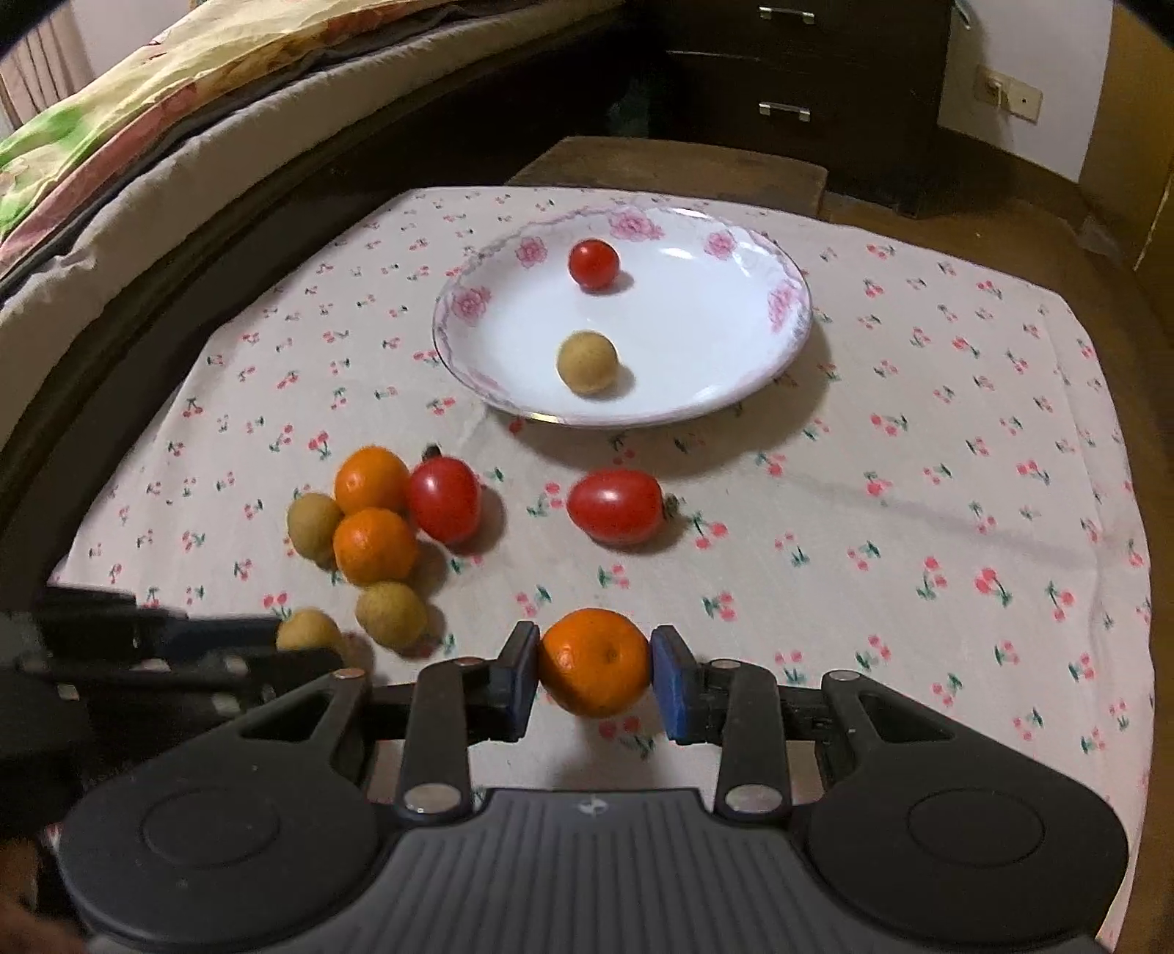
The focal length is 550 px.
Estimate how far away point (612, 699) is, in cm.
13.2
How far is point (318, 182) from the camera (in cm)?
36.5
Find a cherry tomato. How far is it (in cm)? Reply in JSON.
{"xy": [593, 263], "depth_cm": 28.1}
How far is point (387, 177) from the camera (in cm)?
43.2
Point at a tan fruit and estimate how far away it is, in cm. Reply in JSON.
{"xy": [312, 518], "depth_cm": 21.1}
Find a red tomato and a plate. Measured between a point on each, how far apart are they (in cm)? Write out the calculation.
Red tomato: at (621, 508), depth ≈ 19.7 cm
Plate: at (706, 310), depth ≈ 27.6 cm
Difference in the image plane ≈ 11.8 cm
Depth difference = 27.6 − 19.7 = 7.9 cm
Total distance = √(difference in the image plane² + depth difference²) = √(11.8² + 7.9²) = 14.2 cm
